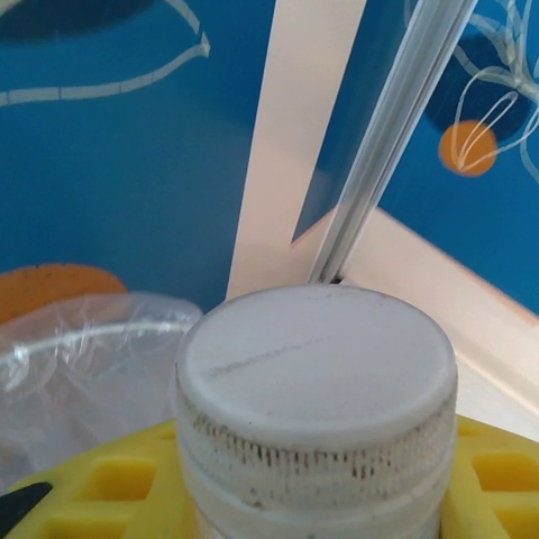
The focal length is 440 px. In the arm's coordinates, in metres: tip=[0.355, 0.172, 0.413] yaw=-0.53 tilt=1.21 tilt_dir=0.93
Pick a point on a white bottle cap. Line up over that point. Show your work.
White bottle cap: at (318, 387)
Spot straight below the gripper: (317, 433)
Error right in the image: about -0.011 m
Error up in the image: about -0.011 m (measured parallel to the ground, though from here the point appears above the landing spot)
Image right, in the arm's axes = (cos(yaw), sin(yaw)) = (cos(-0.53), sin(-0.53)) = (0.863, -0.506)
Image up, in the arm's axes = (-sin(yaw), cos(yaw)) = (0.506, 0.863)
Move = error right * image right + error up * image up = -0.011 * (0.863, -0.506) + (-0.011) * (0.506, 0.863) = (-0.015, -0.004) m
New position = tip + move = (0.355, 0.172) + (-0.015, -0.004) = (0.340, 0.168) m
Length of the move = sqrt((-0.015)^2 + (-0.004)^2) = 0.016 m
Lined up before the move (within 0.02 m)? 0.016 < 0.02, so yes
